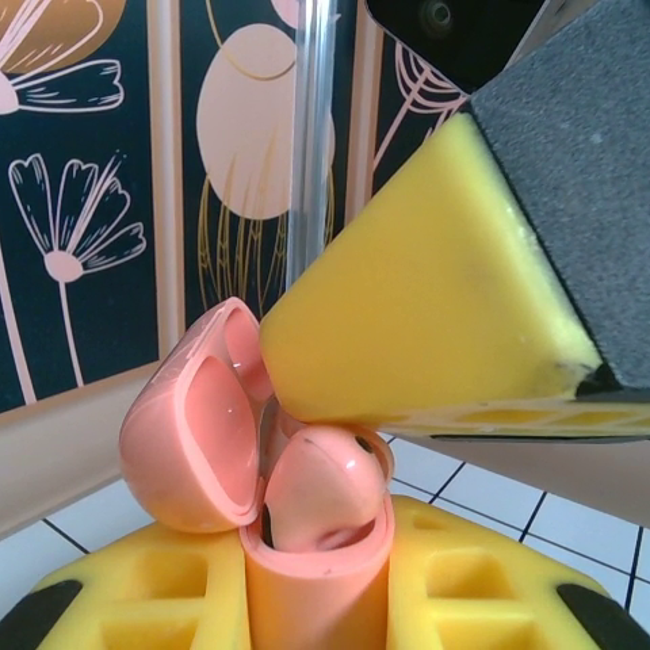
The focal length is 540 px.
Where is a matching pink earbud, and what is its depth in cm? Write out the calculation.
Location: (331, 474)
Edges: (310, 551), (341, 428)
Size in pixels = sqrt((341 - 310)^2 + (551 - 428)^2) = 127 px
Actual size ≈ 1.6 cm
Depth = focal length * actual size / size in pixels = 540 * 1.6 / 127 = 6.8 cm
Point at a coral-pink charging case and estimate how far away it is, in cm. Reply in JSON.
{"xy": [188, 440], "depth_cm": 6.2}
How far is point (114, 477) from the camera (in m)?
0.622
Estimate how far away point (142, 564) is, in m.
0.067
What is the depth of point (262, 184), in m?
0.753
